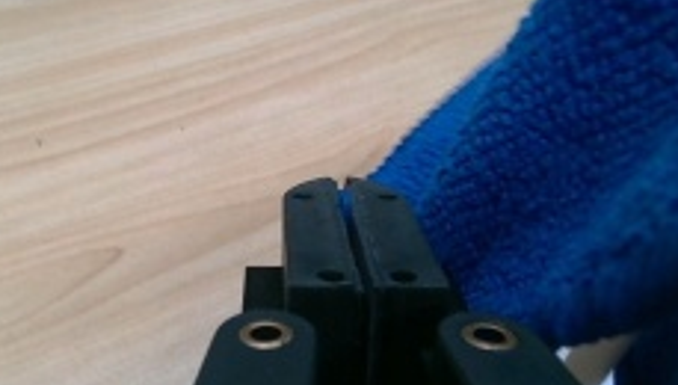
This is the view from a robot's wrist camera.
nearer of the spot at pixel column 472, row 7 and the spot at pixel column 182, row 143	The spot at pixel column 182, row 143
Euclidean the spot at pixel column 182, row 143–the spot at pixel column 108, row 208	3.7 cm
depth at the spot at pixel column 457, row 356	6.8 cm
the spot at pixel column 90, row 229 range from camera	18.6 cm
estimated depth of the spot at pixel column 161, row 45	25.9 cm
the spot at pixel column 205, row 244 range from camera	18.7 cm
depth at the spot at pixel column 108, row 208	19.3 cm
